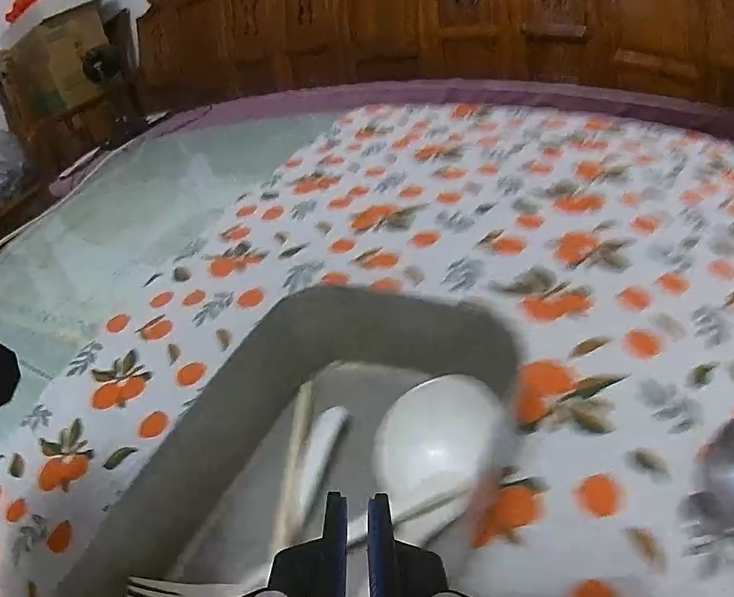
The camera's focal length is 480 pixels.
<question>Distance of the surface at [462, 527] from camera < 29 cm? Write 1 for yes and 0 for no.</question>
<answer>1</answer>
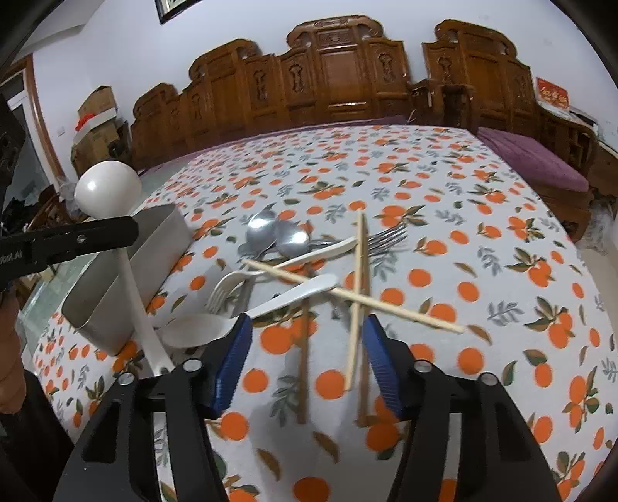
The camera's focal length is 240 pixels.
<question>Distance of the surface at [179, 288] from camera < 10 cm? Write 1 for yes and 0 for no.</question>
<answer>0</answer>
